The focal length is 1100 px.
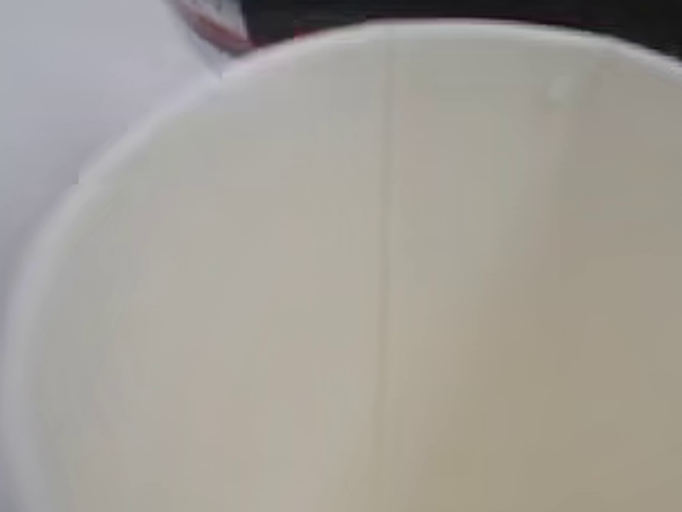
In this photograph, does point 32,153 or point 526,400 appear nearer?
point 526,400

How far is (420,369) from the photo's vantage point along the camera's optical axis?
0.129 m

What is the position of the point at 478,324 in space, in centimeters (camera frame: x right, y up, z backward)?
(1.6, -0.8, -12.5)

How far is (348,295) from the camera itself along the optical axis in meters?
0.119

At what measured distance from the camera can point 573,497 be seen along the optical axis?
13.3 centimetres

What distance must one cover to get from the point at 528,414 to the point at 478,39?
4.8cm

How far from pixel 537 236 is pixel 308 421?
0.034 metres

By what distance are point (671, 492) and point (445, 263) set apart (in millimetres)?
36

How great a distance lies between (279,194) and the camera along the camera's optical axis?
0.106 meters

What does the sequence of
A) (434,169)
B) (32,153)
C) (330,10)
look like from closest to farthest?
1. (434,169)
2. (330,10)
3. (32,153)

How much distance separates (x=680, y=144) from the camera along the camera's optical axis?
10.5 cm

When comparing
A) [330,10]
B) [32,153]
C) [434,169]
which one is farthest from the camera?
[32,153]

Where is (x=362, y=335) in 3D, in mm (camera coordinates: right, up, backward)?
(2, -9, -124)

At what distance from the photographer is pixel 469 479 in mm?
140

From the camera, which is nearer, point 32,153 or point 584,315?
point 584,315

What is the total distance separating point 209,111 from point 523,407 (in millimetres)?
56

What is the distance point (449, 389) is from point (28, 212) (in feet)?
0.653

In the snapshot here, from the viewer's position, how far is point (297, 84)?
0.101 meters

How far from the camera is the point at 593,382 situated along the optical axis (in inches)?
4.85

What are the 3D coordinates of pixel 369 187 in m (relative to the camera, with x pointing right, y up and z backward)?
(0.003, 0.007, -0.112)

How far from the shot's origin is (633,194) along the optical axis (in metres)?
0.110

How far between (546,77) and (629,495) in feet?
0.165

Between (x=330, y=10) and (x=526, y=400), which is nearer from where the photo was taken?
(x=526, y=400)
